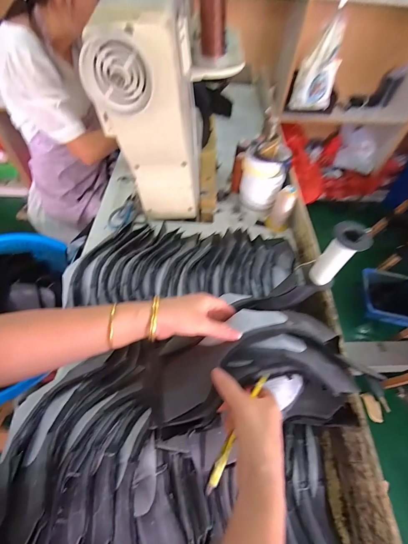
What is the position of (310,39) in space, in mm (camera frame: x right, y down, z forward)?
(500, -1090, 1248)

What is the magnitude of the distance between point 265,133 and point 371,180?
4.371 ft

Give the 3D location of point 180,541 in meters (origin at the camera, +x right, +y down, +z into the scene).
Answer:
(-0.029, 0.342, 0.337)

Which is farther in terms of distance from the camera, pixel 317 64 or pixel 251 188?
pixel 317 64

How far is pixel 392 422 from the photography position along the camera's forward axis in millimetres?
1202

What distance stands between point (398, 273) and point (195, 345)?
157.6 cm

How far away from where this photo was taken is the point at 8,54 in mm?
647

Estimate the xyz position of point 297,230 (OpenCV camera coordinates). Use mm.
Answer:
(236, -105, 671)

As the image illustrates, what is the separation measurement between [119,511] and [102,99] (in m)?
0.616

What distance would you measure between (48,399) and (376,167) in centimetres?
217.0

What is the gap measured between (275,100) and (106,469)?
1792 millimetres

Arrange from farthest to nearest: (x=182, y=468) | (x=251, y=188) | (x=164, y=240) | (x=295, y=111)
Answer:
(x=295, y=111) > (x=251, y=188) > (x=164, y=240) > (x=182, y=468)

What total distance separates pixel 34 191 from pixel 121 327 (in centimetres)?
91.5

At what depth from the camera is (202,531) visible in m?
0.348

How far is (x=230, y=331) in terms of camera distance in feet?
1.164

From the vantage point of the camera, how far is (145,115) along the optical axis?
1.477ft

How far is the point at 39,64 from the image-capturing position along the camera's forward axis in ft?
2.172

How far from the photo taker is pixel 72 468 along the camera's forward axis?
36.9 cm

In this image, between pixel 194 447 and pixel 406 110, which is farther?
pixel 406 110

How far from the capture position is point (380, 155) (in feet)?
5.759

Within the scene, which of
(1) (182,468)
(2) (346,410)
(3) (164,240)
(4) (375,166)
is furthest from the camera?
(4) (375,166)

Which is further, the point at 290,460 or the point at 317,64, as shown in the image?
the point at 317,64

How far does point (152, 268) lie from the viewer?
57.5cm
